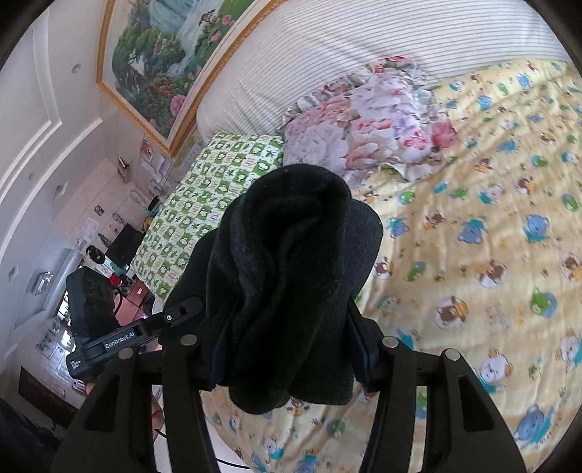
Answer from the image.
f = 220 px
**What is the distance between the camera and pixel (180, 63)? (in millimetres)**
About 733 mm.

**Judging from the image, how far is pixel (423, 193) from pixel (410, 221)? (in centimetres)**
4.8 cm or so.

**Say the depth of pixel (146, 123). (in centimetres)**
Around 123.1 cm.

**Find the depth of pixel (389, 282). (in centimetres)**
I'd say 23.0 cm.

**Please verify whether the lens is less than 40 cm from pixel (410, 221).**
Yes

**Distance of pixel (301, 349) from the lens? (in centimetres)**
8.6 cm, roughly.

